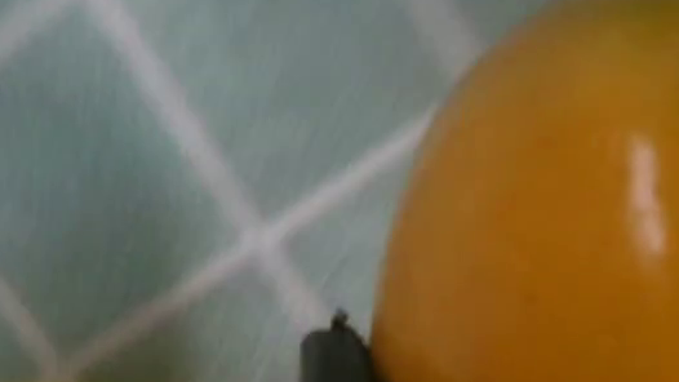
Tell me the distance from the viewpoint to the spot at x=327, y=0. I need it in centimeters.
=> Around 18.8 centimeters.
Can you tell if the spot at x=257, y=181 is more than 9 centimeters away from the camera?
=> Yes
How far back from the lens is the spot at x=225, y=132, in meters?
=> It's about 0.193 meters away.
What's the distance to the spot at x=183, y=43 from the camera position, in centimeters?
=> It's 18.8 centimeters away.
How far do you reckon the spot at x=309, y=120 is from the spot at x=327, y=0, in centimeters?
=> They're about 2.0 centimeters apart.
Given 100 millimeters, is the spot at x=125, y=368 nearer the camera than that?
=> No
